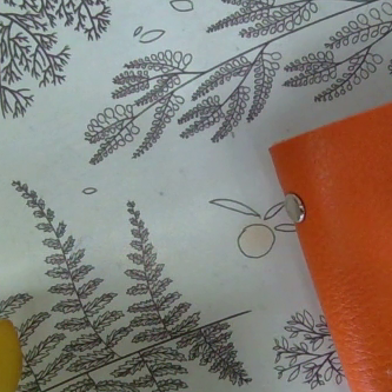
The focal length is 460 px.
- The small metal snap seen at <295, 203> closer than 0.013 m to the fingertips?
- no
